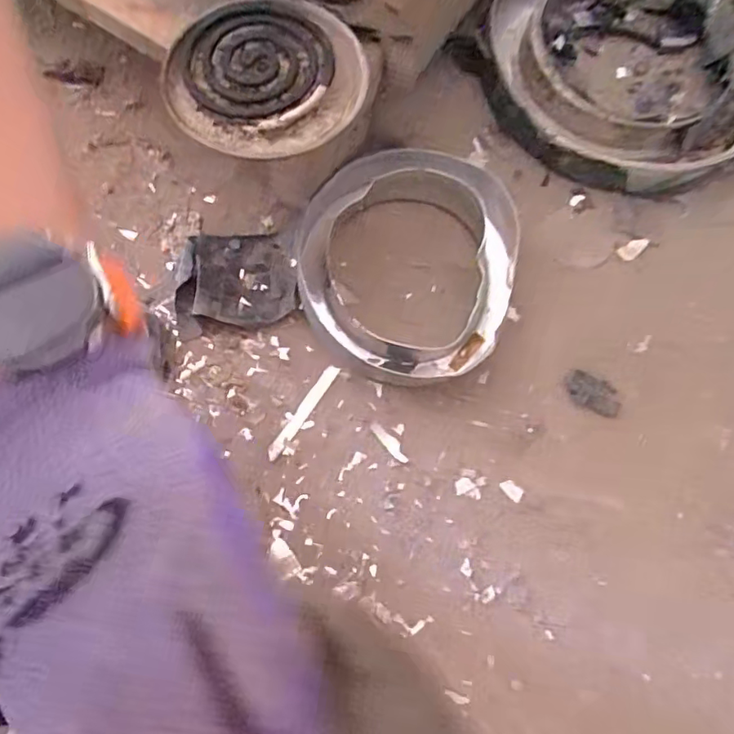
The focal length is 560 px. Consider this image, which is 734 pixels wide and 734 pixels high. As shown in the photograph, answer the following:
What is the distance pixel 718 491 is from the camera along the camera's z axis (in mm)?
494

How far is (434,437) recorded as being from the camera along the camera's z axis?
1.586 feet

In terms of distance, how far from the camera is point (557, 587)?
455 mm

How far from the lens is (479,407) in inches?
19.72

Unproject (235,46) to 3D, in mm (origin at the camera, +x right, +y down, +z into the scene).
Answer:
(-101, -241, 435)

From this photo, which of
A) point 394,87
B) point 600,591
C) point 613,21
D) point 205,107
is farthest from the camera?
point 613,21

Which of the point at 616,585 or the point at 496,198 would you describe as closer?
the point at 616,585

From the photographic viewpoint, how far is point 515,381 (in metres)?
0.512

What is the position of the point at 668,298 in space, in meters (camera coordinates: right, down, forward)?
(0.276, -0.061, 0.551)

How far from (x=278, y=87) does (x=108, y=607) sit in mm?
407

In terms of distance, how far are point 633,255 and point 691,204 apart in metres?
0.088

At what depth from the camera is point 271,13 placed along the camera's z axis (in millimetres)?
441

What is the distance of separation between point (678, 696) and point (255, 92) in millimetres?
562

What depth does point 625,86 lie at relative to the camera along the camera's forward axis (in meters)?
0.637

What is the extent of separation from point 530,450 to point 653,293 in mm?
196

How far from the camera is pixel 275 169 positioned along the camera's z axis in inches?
20.89

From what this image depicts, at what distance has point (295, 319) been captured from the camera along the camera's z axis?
504 mm

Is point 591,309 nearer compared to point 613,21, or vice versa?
point 591,309

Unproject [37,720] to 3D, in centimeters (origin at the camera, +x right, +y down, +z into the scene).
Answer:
(-7.6, 8.1, 11.5)

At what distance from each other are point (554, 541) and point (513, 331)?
187 mm

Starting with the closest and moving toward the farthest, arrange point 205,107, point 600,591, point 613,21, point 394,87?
point 205,107
point 600,591
point 394,87
point 613,21

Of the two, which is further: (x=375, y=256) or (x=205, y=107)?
(x=375, y=256)

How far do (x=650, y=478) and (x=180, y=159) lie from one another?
0.517 metres
